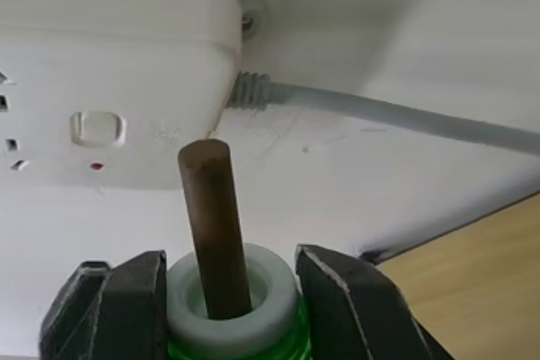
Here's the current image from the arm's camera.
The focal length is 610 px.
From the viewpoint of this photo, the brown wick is 9 cm away.
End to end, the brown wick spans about 3 cm.
